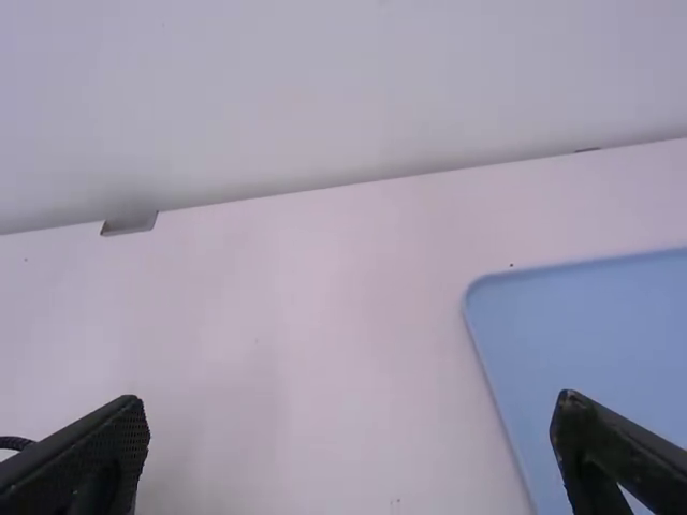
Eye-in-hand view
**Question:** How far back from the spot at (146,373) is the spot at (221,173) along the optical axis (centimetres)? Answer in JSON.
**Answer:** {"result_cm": 15.0}

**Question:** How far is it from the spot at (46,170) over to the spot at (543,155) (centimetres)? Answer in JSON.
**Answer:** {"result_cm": 60.5}

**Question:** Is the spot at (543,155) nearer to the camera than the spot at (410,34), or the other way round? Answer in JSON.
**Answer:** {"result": "spot at (410,34)"}

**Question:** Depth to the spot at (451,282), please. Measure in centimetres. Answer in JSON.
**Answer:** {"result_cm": 39.8}

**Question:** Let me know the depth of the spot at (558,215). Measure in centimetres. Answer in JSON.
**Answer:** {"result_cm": 44.7}

